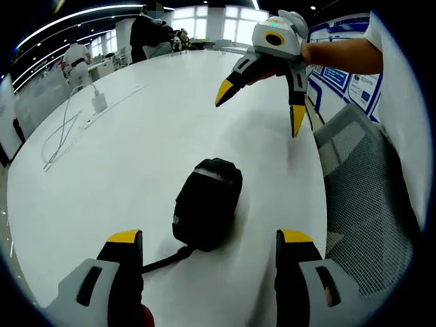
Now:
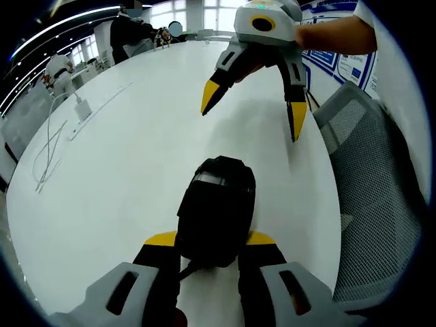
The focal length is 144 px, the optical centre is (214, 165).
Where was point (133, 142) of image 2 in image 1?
[146, 137]
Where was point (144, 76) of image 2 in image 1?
[160, 79]
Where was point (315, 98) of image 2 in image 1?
[323, 118]
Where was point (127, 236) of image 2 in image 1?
[129, 218]
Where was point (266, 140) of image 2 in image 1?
[267, 149]
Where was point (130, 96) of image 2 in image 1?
[146, 95]
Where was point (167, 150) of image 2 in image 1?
[176, 147]
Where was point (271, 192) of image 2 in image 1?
[266, 195]
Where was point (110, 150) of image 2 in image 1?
[123, 141]
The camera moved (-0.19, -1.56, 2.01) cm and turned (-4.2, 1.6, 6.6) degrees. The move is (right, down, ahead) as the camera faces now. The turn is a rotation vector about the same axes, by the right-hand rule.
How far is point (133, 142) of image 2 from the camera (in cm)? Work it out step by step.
Match in image 1: (146, 137)
Lens distortion: too large to triangulate
Depth ≈ 21.8 cm
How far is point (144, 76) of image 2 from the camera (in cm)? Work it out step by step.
Match in image 1: (160, 79)
Lens distortion: too large to triangulate
Depth ≈ 42.4 cm
